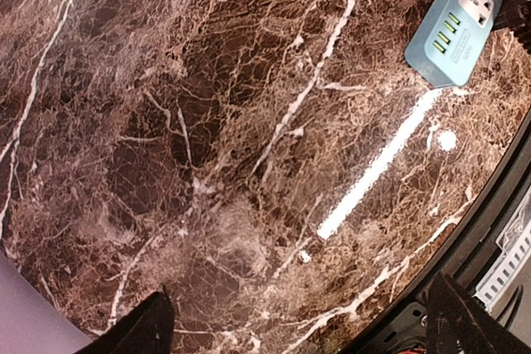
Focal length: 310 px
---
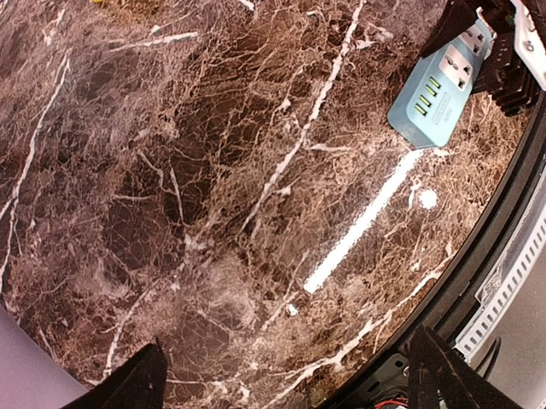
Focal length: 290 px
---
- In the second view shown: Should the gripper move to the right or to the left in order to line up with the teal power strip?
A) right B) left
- A)
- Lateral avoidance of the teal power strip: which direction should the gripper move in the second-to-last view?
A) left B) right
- A)
